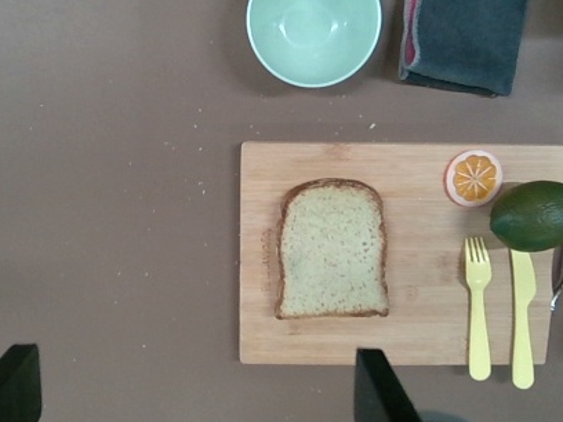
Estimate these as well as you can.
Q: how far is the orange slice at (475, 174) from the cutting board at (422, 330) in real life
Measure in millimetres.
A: 174
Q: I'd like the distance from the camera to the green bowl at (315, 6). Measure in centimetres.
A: 50
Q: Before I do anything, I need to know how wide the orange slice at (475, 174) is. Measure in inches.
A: 2
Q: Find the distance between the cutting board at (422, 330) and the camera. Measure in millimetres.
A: 562
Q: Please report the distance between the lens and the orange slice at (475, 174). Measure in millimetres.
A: 529
